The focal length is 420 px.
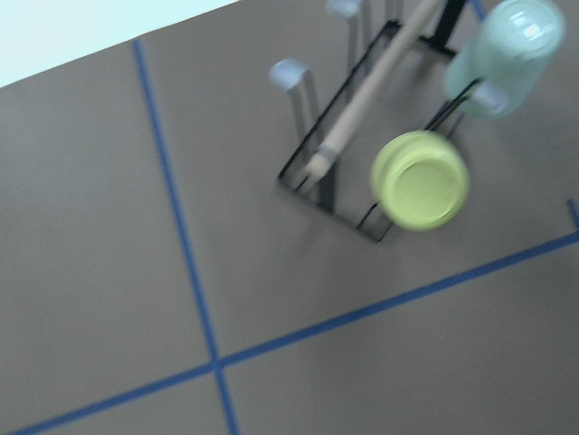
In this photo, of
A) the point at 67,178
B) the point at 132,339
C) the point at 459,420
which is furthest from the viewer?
the point at 67,178

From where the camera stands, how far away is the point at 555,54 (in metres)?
0.470

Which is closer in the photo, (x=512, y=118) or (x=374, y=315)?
(x=374, y=315)

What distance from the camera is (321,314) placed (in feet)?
1.404

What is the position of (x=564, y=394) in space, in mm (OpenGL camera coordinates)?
(263, -167, -401)

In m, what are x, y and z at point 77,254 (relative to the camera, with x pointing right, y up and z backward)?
(-0.229, -0.037, -0.454)

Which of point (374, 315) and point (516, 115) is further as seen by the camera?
point (516, 115)

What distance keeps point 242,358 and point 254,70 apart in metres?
0.319

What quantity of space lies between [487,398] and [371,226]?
0.199 metres

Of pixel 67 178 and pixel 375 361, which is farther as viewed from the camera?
pixel 67 178

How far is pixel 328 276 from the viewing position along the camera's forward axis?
1.424ft

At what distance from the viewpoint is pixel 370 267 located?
0.434 m

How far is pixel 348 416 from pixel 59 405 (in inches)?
11.47

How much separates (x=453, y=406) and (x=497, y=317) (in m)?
0.096

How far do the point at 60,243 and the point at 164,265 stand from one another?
12.0 centimetres

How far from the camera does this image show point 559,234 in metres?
0.431

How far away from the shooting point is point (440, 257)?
0.433m

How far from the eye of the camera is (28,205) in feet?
1.534

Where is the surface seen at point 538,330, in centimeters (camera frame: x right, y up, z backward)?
(24.5, -10.9, -41.4)

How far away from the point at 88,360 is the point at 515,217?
465 mm

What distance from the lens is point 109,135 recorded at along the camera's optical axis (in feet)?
1.575

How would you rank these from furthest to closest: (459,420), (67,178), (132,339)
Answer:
(67,178), (132,339), (459,420)

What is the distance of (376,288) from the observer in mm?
430
